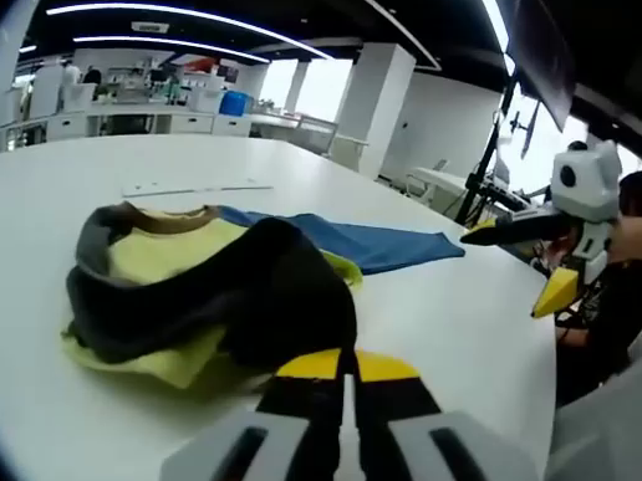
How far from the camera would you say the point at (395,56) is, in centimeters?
349.8 centimeters
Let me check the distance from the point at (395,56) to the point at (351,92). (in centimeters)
104.8 centimeters
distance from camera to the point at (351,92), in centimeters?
415.7 centimeters
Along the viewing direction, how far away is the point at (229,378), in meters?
0.149 meters
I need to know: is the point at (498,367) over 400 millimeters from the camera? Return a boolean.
false
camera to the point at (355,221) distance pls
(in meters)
0.464 meters
